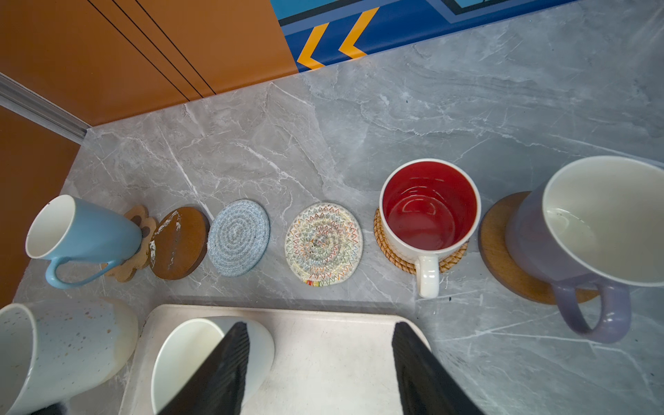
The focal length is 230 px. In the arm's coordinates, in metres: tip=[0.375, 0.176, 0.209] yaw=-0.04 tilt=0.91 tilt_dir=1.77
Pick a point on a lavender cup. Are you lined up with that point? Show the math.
Lavender cup: pixel (582, 222)
Where the gripper would land if it went straight down: (371, 317)
Gap right in the image ≈ 0.210 m
Gap up in the image ≈ 0.077 m
Image right, in the arm's axes = (cos(yaw), sin(yaw)) = (cos(-0.04), sin(-0.04)) = (0.999, -0.040)
Image up, in the arm's axes = (-sin(yaw), cos(yaw)) = (0.040, 0.999)
Move = gap right · image right + gap up · image up = 0.210 · (0.999, -0.040) + 0.077 · (0.040, 0.999) = (0.213, 0.069) m
Goal = tip + move = (0.375, 0.176) + (0.213, 0.069) = (0.588, 0.245) m
Length of the move = √(0.213² + 0.069²) = 0.224 m
Lined up (within 0.02 m)? 0.224 ≥ 0.02, so no
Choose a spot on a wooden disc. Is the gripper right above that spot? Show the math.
Wooden disc: pixel (503, 251)
Where the gripper would land if it went straight down: (371, 317)
Gap right in the image ≈ 0.143 m
Gap up in the image ≈ 0.058 m
Image right, in the arm's axes = (cos(yaw), sin(yaw)) = (cos(-0.04), sin(-0.04)) = (0.999, -0.040)
Image up, in the arm's axes = (-sin(yaw), cos(yaw)) = (0.040, 0.999)
Move = gap right · image right + gap up · image up = 0.143 · (0.999, -0.040) + 0.058 · (0.040, 0.999) = (0.145, 0.052) m
Goal = tip + move = (0.375, 0.176) + (0.145, 0.052) = (0.520, 0.228) m
Length of the move = √(0.145² + 0.052²) = 0.154 m
Lined up (within 0.02 m)? 0.154 ≥ 0.02, so no
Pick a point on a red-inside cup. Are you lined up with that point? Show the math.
Red-inside cup: pixel (427, 212)
Where the gripper would land if it went straight down: (371, 317)
Gap right in the image ≈ 0.078 m
Gap up in the image ≈ 0.107 m
Image right, in the arm's axes = (cos(yaw), sin(yaw)) = (cos(-0.04), sin(-0.04)) = (0.999, -0.040)
Image up, in the arm's axes = (-sin(yaw), cos(yaw)) = (0.040, 0.999)
Move = gap right · image right + gap up · image up = 0.078 · (0.999, -0.040) + 0.107 · (0.040, 0.999) = (0.082, 0.104) m
Goal = tip + move = (0.375, 0.176) + (0.082, 0.104) = (0.457, 0.280) m
Length of the move = √(0.082² + 0.104²) = 0.132 m
Lined up (within 0.02 m)? 0.132 ≥ 0.02, so no
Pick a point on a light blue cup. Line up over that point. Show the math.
Light blue cup: pixel (82, 230)
Where the gripper would land if it went straight down: (371, 317)
Gap right in the image ≈ -0.365 m
Gap up in the image ≈ 0.102 m
Image right, in the arm's axes = (cos(yaw), sin(yaw)) = (cos(-0.04), sin(-0.04)) = (0.999, -0.040)
Image up, in the arm's axes = (-sin(yaw), cos(yaw)) = (0.040, 0.999)
Move = gap right · image right + gap up · image up = -0.365 · (0.999, -0.040) + 0.102 · (0.040, 0.999) = (-0.361, 0.116) m
Goal = tip + move = (0.375, 0.176) + (-0.361, 0.116) = (0.014, 0.292) m
Length of the move = √((-0.361)² + 0.116²) = 0.379 m
Lined up already (within 0.02 m)? 0.379 ≥ 0.02, so no
